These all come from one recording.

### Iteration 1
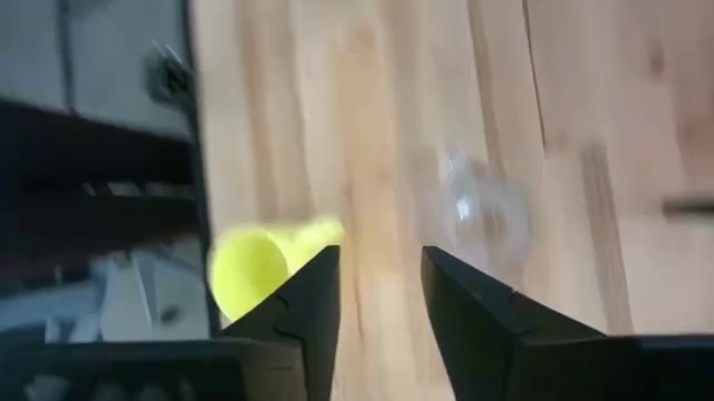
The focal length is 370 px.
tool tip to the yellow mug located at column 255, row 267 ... 28.0 centimeters

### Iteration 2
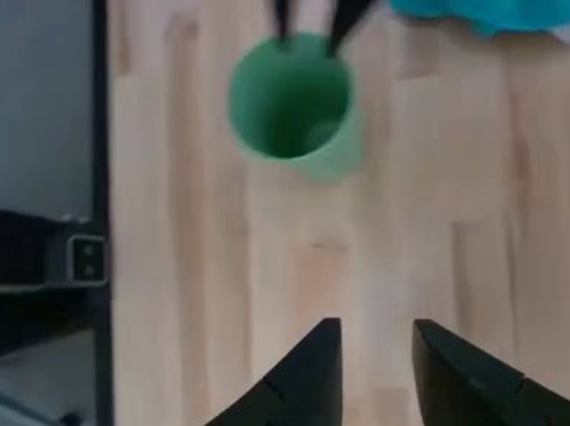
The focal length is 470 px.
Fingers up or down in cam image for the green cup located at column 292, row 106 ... up

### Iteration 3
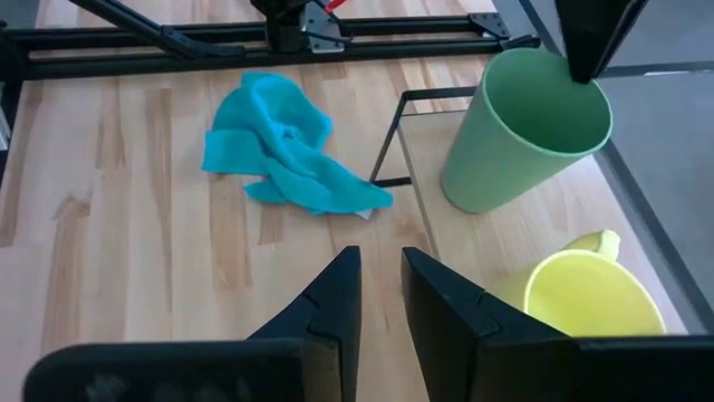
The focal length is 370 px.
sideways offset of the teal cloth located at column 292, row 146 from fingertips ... left by 9.1 centimeters

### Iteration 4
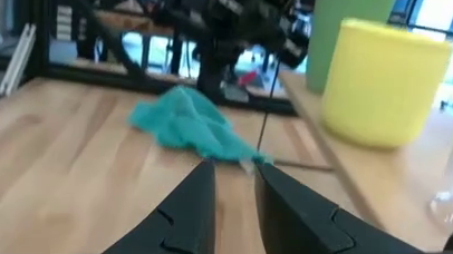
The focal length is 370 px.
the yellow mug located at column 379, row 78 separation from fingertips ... 20.4 centimeters
